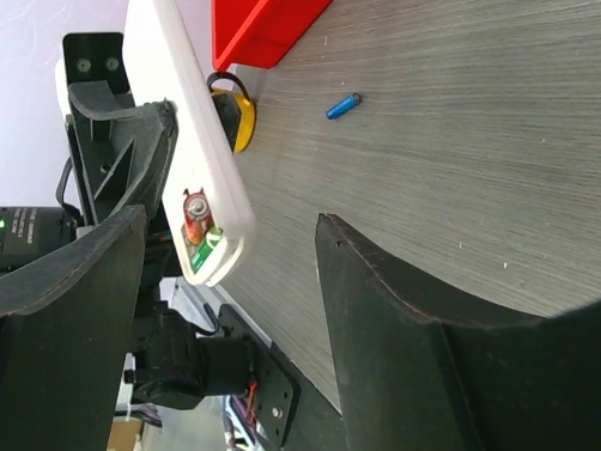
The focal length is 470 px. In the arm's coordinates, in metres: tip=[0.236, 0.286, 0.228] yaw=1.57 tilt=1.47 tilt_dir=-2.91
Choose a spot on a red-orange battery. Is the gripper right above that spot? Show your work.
Red-orange battery: pixel (196, 211)
Spot straight below the gripper: (235, 223)
Offset right in the picture ≈ -0.020 m
Offset up in the picture ≈ 0.010 m
Picture right, in the arm's axes = (cos(yaw), sin(yaw)) = (cos(1.57), sin(1.57)) = (0.001, 1.000)
Picture up, in the arm's axes = (-sin(yaw), cos(yaw)) = (-1.000, 0.001)
Move = offset right × picture right + offset up × picture up = -0.020 × (0.001, 1.000) + 0.010 × (-1.000, 0.001) = (-0.010, -0.020) m
New position = tip + move = (0.236, 0.286) + (-0.010, -0.020) = (0.226, 0.266) m
Length of the move = √((-0.010)² + (-0.020)²) = 0.022 m
Lined up (within 0.02 m)? 0.022 ≥ 0.02, so no
